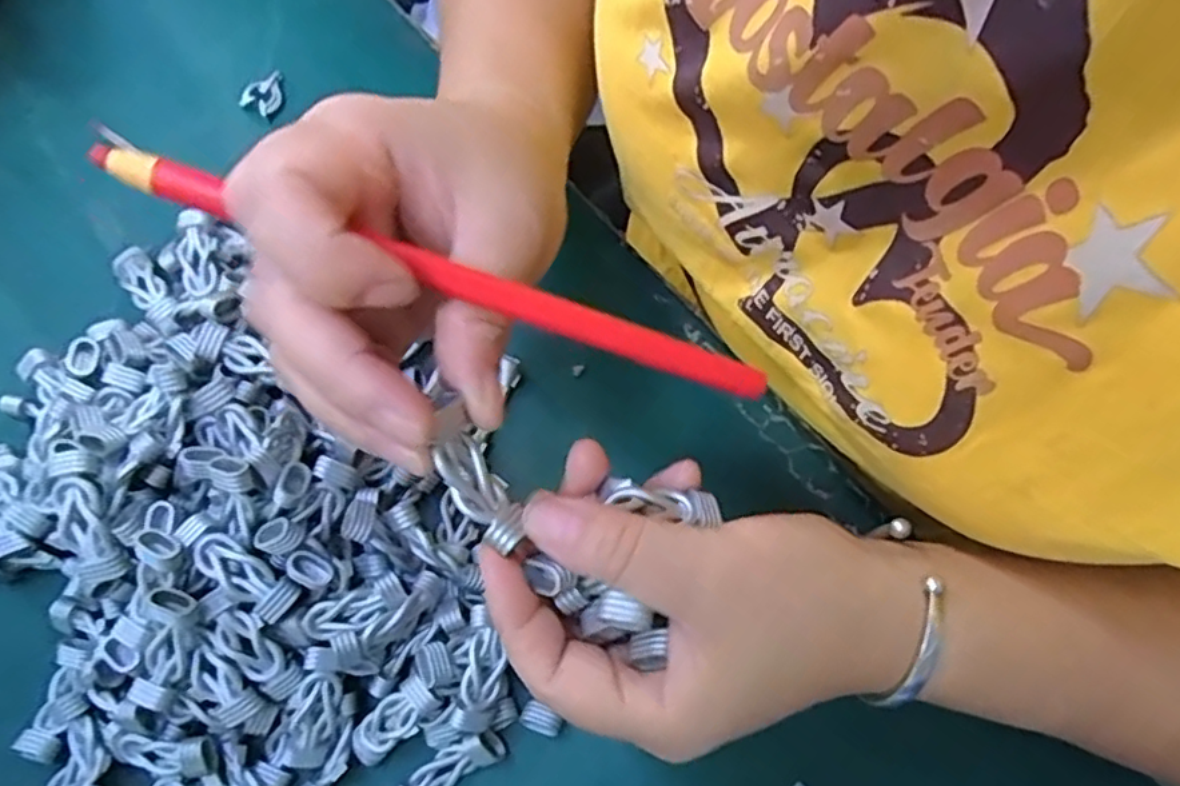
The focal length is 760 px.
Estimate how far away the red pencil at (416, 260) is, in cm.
19.5
